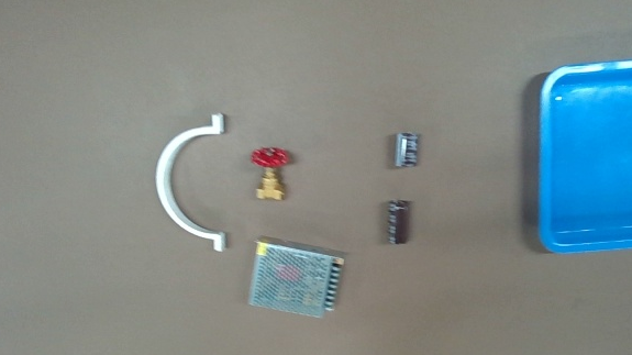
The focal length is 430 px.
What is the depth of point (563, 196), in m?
0.638
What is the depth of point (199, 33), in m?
0.597
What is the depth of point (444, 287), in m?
0.671
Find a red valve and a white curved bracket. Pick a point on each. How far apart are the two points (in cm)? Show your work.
Red valve: pixel (266, 157), depth ≈ 59.5 cm
White curved bracket: pixel (164, 169), depth ≈ 62.0 cm
Gap across the image ≈ 15.5 cm
Depth gap = 62.0 − 59.5 = 2.5 cm
Distance = √(gap across the image² + depth gap²) = √(15.5² + 2.5²) = 15.7 cm
